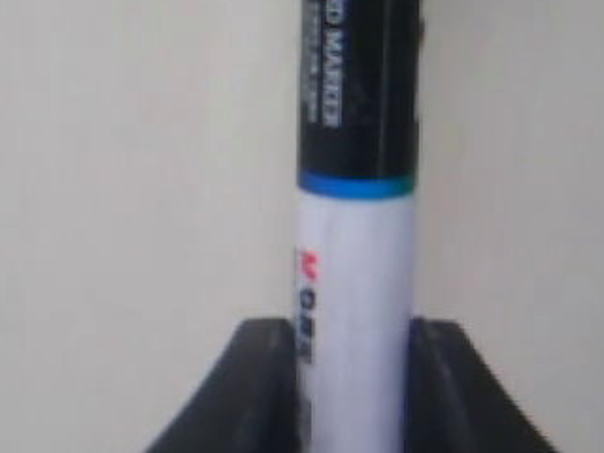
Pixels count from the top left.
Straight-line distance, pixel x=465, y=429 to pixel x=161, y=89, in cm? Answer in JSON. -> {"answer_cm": 7.9}
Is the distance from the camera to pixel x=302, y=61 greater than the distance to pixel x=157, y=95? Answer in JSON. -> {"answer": false}
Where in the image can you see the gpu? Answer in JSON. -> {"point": null}
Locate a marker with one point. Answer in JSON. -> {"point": [357, 108]}
